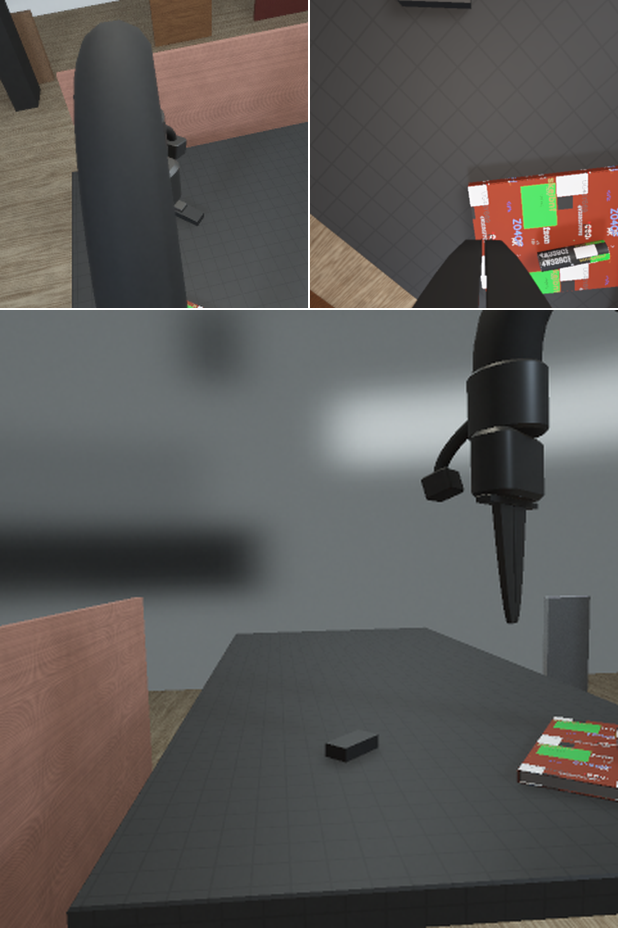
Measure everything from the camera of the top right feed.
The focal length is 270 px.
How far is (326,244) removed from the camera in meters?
1.363

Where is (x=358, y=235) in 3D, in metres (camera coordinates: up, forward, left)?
(-0.094, 0.305, 0.119)

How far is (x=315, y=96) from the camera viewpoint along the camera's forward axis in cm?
28.1

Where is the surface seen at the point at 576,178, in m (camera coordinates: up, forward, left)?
(-0.026, 0.263, -0.112)

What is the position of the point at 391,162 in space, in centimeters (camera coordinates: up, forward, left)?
(-1.1, 28.8, 7.4)

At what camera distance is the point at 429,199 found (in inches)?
11.48

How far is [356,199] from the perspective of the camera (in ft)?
0.976

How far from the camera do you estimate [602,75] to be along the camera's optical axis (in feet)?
0.847

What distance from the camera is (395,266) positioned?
30.9 cm

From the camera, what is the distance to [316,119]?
0.285 m

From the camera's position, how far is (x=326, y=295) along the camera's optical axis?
4.658 ft

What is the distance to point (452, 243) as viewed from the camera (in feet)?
0.981
